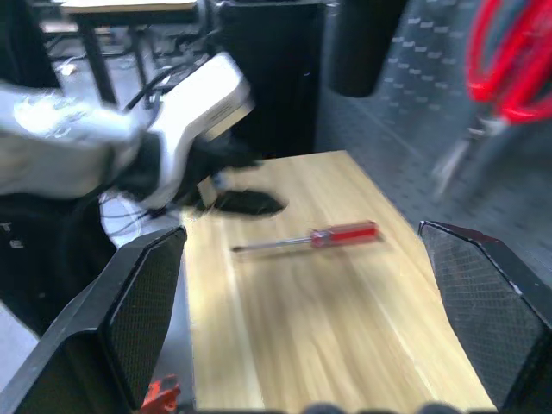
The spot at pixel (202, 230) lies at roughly 0.426m from the camera.
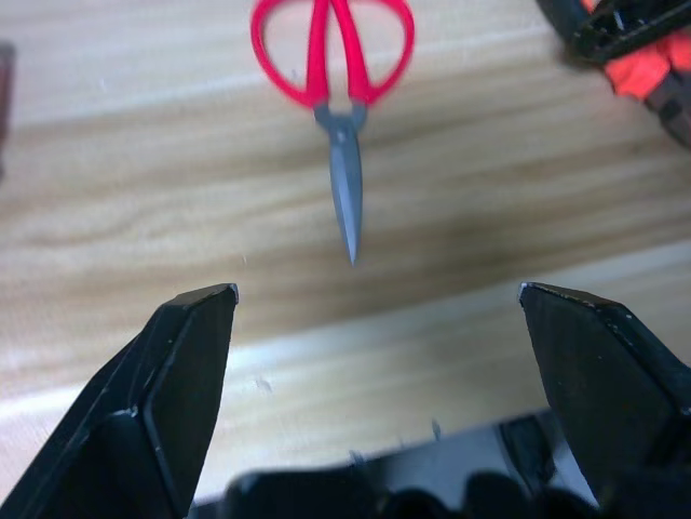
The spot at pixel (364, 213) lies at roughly 0.202m from the camera.
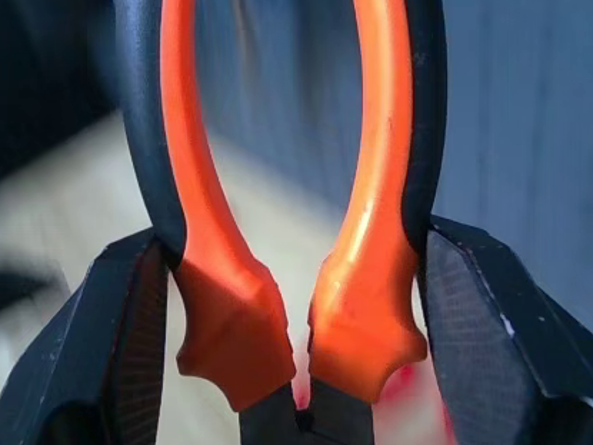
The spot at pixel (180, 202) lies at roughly 0.089m from the camera.
